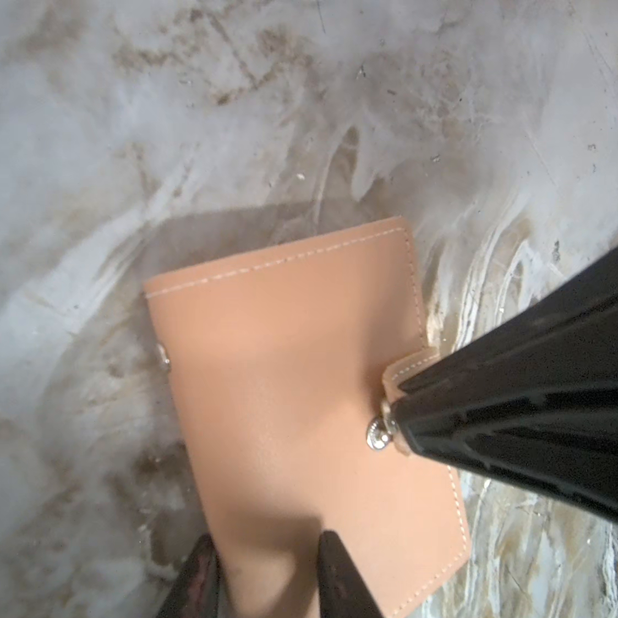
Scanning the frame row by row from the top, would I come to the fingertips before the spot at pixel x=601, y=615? yes
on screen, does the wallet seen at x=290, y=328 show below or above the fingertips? above
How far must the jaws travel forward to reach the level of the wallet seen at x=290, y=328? 1.3 cm
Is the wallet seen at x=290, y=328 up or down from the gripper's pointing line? up
